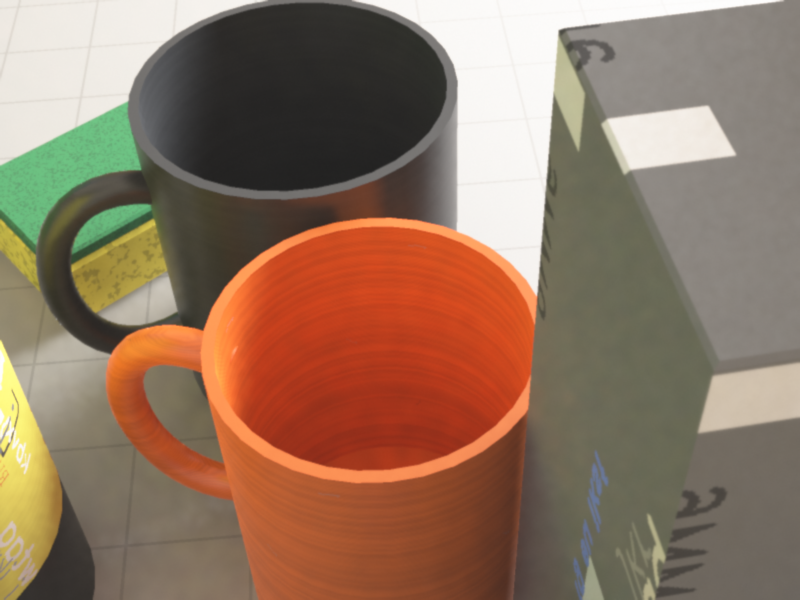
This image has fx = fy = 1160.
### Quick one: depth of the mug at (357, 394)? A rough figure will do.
0.34 metres

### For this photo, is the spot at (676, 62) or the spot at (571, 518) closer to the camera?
The spot at (676, 62)

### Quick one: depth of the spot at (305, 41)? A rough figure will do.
0.36 metres

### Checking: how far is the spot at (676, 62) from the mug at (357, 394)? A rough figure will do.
0.19 metres

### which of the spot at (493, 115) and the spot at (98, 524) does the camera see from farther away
The spot at (493, 115)

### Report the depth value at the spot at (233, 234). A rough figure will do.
0.30 metres

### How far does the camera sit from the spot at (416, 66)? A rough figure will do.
0.35 metres

